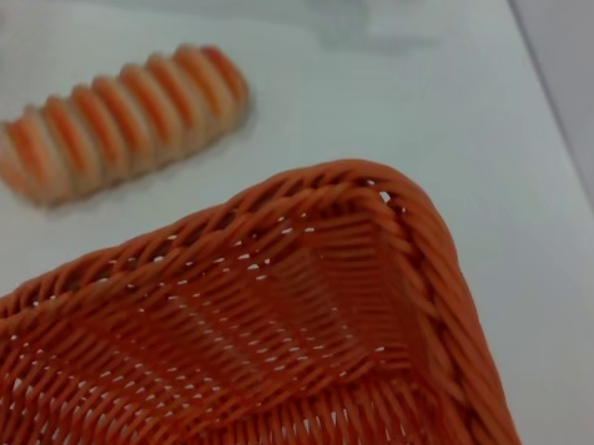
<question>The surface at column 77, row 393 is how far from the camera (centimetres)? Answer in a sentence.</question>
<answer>The surface at column 77, row 393 sits 30.6cm from the camera.</answer>
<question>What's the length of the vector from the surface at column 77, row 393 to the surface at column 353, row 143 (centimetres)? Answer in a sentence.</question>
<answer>In the real scene, the surface at column 77, row 393 and the surface at column 353, row 143 are separated by 22.9cm, point to point.</answer>
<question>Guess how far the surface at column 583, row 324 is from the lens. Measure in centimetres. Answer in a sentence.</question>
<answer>The camera's distance to the surface at column 583, row 324 comes out to 39.5cm.</answer>
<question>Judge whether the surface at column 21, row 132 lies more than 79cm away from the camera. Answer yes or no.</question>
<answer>No.</answer>
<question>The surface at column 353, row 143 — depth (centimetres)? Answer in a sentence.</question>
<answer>Relative to the camera, the surface at column 353, row 143 sits at a depth of 46.1cm.</answer>
